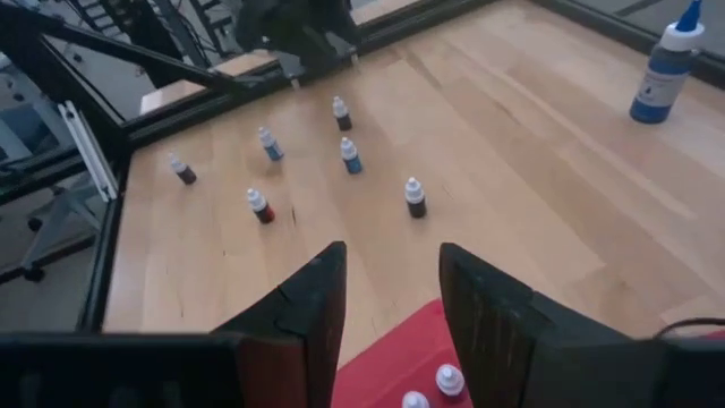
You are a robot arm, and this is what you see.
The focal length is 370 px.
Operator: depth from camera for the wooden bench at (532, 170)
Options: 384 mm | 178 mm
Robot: 384 mm
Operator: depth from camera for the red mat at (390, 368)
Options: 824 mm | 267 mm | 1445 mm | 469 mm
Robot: 267 mm
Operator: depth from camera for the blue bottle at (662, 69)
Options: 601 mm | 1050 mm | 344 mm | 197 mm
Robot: 344 mm
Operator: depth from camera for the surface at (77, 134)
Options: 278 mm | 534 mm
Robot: 534 mm
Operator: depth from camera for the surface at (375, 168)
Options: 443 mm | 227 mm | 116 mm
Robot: 443 mm
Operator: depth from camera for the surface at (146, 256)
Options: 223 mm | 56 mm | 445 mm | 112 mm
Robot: 445 mm
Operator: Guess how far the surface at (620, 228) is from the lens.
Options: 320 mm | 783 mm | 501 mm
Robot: 320 mm
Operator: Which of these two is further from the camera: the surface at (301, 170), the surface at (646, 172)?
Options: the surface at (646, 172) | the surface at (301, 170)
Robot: the surface at (301, 170)
